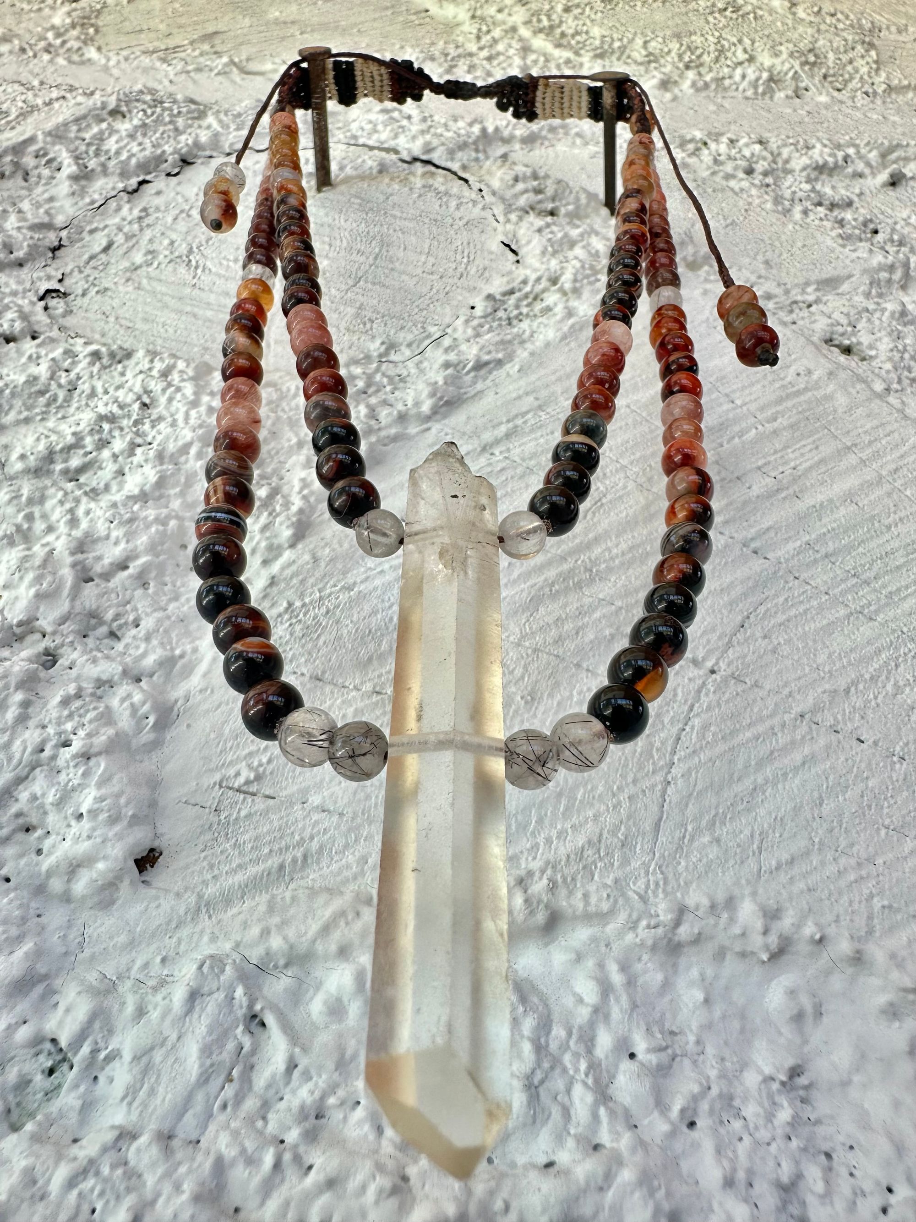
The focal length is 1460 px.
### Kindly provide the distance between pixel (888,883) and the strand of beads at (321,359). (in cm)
Close to 14.7 cm.

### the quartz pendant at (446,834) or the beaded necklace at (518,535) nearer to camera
The quartz pendant, I think.

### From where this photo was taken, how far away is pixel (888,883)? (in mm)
I'd estimate 241 mm.

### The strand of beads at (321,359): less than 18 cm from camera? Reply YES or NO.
NO.

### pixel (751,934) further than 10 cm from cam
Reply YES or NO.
YES.

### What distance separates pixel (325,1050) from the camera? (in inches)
That's 8.6 in.

